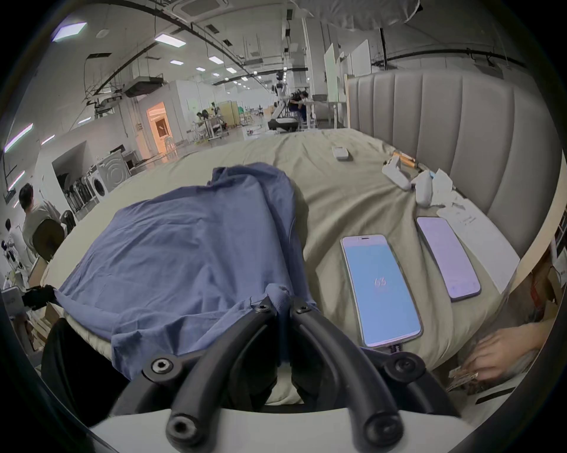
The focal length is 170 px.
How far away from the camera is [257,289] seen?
0.164 metres

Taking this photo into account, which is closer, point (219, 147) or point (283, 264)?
point (283, 264)

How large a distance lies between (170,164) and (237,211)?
3.004 ft

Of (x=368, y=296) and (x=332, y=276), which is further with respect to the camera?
(x=332, y=276)

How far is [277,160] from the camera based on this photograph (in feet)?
1.726

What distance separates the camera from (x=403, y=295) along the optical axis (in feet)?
0.493

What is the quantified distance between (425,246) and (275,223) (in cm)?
23.9

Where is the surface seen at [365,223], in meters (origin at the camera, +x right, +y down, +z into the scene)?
(0.133, -0.005, 0.253)

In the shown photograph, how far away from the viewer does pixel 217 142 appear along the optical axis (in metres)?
4.145

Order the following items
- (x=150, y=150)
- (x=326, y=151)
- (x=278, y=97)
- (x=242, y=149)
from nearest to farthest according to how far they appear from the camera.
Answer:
1. (x=326, y=151)
2. (x=242, y=149)
3. (x=278, y=97)
4. (x=150, y=150)

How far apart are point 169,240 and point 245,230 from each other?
160 mm

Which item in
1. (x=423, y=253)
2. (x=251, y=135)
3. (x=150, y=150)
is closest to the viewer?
(x=423, y=253)

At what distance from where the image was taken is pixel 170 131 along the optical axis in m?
5.235

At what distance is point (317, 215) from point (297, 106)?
17.108 feet

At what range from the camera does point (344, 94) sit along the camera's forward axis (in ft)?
8.697

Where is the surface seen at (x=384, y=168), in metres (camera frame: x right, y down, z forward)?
(0.274, -0.158, 0.384)

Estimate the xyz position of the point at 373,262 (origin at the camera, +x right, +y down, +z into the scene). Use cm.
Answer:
(11.5, 4.6, 19.1)

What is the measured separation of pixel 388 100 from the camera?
461 mm

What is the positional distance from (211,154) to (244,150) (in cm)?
20.3

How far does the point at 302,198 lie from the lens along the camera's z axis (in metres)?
0.329

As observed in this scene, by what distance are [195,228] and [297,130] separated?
404.7 centimetres

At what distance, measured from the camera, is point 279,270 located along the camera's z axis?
0.600 ft

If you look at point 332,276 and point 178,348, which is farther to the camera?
point 332,276
